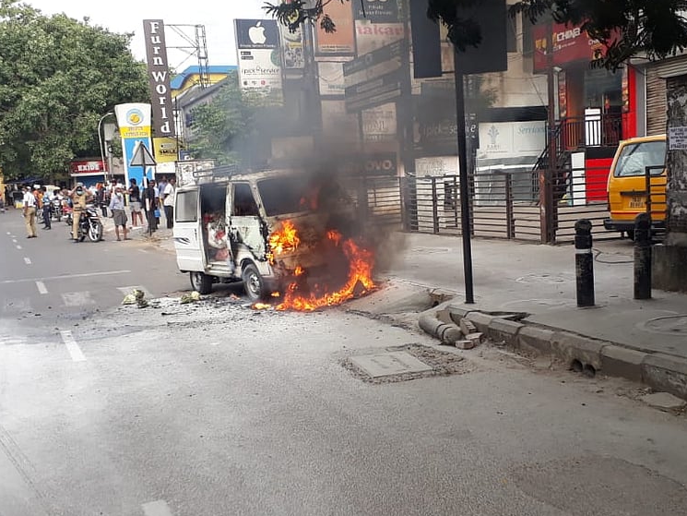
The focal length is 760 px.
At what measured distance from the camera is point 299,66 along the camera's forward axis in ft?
95.4

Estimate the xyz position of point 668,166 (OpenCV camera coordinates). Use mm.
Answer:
(3830, -1080, 8731)

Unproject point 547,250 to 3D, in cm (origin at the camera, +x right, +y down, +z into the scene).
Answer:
(368, -13, 1354)

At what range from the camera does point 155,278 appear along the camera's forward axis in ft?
49.5

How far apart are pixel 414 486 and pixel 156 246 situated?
19515mm

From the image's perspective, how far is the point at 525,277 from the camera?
35.5 ft

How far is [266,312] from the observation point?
1049cm

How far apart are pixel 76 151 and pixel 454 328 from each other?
4735 centimetres

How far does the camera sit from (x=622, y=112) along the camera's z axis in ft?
58.1

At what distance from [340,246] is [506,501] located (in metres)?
7.23

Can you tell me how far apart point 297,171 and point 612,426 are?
705 cm

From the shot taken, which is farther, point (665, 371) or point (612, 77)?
point (612, 77)

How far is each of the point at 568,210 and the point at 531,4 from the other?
736 cm

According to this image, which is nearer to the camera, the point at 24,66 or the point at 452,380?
the point at 452,380

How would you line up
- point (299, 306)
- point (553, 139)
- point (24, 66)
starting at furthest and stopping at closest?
point (24, 66)
point (553, 139)
point (299, 306)

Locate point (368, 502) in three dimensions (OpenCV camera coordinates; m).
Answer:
(0.13, 1.29, 4.02)

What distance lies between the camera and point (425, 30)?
9.25 m

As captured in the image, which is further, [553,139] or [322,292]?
[553,139]

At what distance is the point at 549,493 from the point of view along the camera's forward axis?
400 centimetres

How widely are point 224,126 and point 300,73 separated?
366 cm

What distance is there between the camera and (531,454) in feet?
15.0

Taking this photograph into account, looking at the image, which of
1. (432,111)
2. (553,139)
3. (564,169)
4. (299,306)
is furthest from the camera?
(432,111)

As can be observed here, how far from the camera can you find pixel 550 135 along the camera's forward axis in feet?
62.7
